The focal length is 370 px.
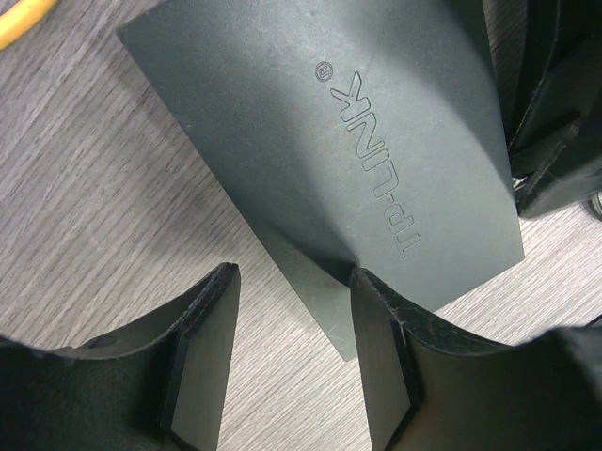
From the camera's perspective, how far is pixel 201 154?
0.113m

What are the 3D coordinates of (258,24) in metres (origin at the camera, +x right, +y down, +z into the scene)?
(-0.012, -0.055, 0.100)

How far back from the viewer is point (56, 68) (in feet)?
0.374

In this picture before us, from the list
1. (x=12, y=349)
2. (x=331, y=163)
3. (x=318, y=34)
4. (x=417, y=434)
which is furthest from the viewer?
(x=331, y=163)

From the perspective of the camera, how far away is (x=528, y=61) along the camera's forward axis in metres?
0.128

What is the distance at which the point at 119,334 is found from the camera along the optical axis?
7.9 centimetres

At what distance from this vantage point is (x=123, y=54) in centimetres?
11.7

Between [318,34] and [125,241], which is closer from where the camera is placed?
[318,34]

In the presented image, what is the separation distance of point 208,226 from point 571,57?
0.446 feet

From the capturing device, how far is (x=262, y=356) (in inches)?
7.75

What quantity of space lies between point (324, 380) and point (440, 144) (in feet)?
0.504

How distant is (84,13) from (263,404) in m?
0.203

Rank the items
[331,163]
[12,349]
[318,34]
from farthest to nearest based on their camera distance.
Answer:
[331,163] → [318,34] → [12,349]

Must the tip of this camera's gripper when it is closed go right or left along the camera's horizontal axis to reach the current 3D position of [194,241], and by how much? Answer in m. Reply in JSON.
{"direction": "left", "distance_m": 0.042}

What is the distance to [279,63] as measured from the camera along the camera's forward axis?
10.6 cm

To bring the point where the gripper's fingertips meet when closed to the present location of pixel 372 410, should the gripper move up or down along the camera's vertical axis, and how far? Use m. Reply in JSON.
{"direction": "down", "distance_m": 0.036}

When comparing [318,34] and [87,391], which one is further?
[318,34]

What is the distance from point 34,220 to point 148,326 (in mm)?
84

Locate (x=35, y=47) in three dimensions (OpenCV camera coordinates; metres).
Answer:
(-0.081, -0.054, 0.110)

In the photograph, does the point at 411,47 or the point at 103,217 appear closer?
the point at 411,47

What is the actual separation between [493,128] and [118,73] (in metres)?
0.132

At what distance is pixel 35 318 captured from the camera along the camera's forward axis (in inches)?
6.01

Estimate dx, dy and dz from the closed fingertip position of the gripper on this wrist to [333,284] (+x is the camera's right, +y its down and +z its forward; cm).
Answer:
(1.6, 0.5, 0.1)

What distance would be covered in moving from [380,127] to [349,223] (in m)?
0.036

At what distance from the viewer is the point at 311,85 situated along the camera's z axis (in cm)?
11.1

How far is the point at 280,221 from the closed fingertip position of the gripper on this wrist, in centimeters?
2.8

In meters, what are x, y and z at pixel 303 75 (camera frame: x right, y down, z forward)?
(0.000, -0.045, 0.109)
